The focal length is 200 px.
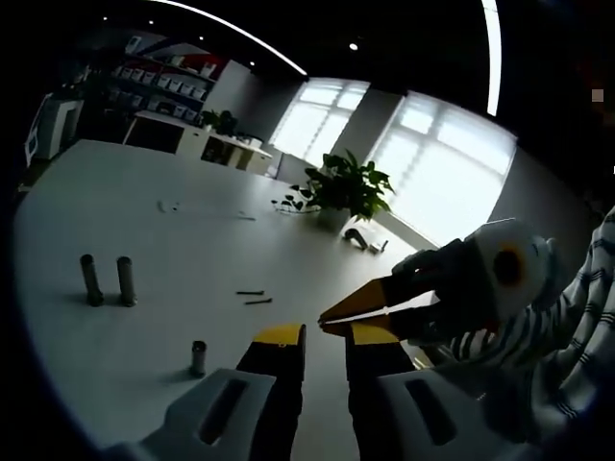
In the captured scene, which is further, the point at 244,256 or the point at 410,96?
the point at 410,96

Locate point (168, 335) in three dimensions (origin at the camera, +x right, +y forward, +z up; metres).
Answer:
(-0.183, 0.168, -0.121)

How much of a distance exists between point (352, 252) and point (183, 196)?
636 mm

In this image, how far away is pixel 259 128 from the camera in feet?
13.386

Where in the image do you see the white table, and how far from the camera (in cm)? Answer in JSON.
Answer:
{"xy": [174, 241], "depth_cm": 31.2}

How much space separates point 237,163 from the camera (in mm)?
3089

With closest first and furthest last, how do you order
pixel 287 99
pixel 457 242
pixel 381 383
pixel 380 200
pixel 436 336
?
pixel 381 383, pixel 436 336, pixel 457 242, pixel 380 200, pixel 287 99

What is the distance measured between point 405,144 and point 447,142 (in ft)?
1.932

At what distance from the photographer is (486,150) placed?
5.644ft

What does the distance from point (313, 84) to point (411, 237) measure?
11.773ft

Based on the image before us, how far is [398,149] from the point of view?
2.412 metres

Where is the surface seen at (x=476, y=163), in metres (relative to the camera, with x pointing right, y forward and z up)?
(1.882, 1.823, 0.858)

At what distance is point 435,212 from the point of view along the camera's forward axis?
2.142 meters

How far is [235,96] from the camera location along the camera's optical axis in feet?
12.701

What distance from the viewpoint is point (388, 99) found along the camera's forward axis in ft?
7.863

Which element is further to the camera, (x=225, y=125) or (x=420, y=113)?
(x=225, y=125)

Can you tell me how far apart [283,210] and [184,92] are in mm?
4758

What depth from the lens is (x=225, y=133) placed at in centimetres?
295.1
